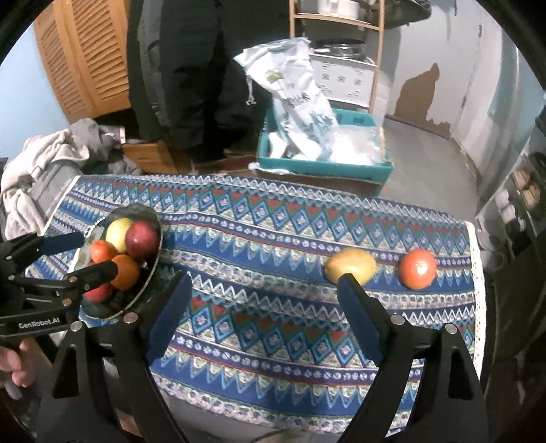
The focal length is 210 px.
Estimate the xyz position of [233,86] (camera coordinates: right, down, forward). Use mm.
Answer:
(-90, -393, 525)

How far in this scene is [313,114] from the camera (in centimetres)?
50.7

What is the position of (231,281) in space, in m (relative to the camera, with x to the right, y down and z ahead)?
(-0.049, 0.095, 0.312)

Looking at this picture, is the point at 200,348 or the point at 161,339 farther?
the point at 200,348

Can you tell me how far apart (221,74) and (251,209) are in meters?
0.427

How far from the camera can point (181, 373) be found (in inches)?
8.60

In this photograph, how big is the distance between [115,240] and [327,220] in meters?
0.389

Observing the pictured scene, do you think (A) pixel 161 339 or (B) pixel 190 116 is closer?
(A) pixel 161 339

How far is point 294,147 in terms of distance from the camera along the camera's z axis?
1.797 feet

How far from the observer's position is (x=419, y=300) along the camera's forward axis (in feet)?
0.888

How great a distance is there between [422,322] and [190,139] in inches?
28.69

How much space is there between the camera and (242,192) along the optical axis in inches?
15.49

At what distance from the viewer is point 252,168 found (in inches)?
21.07

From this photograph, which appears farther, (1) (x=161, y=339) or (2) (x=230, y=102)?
(2) (x=230, y=102)

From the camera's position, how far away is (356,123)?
0.606m

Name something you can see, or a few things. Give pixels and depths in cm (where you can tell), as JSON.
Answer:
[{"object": "wooden shelf", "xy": [379, 42]}, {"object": "grey floor", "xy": [426, 160], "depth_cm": 99.6}, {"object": "counter", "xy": [273, 238], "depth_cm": 35.5}, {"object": "pale blue wall", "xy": [23, 102]}]

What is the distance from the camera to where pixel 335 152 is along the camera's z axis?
1.643 ft

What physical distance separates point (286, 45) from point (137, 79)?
1.529 feet
